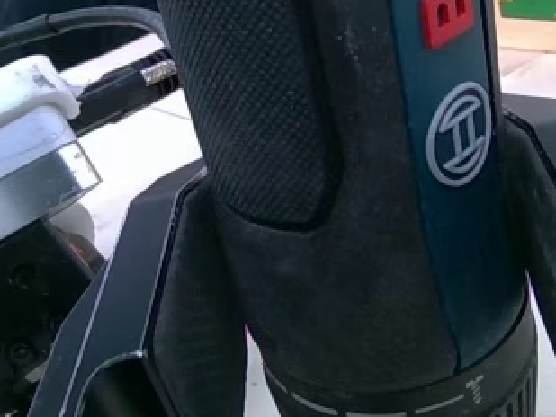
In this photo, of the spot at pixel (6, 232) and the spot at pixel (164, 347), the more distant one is the spot at pixel (6, 232).
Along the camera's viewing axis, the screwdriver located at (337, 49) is 6.3 centimetres out.
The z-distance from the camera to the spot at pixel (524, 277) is 8.3 centimetres.
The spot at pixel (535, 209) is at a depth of 7.3 centimetres.
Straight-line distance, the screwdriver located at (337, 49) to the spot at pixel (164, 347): 3.1 centimetres.
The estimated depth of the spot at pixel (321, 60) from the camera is 6.3 centimetres.
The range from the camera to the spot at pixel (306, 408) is 8.9 centimetres.
